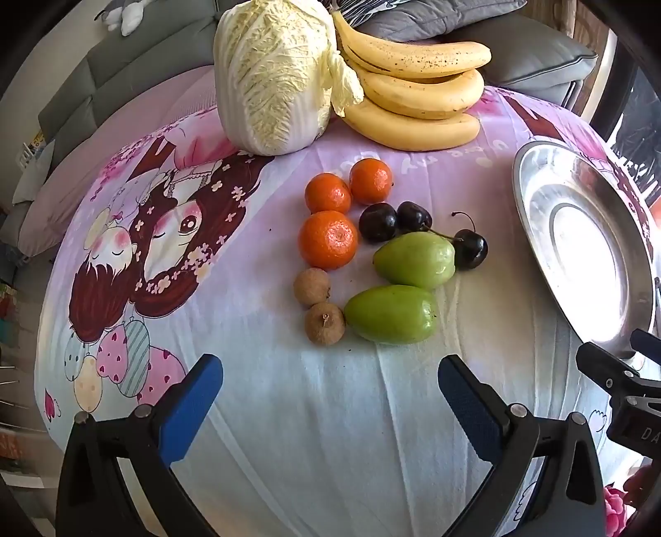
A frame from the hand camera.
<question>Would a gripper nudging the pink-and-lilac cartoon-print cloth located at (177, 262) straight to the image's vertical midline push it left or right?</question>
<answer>right</answer>
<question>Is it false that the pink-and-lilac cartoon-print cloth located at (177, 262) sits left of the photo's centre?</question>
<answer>no</answer>
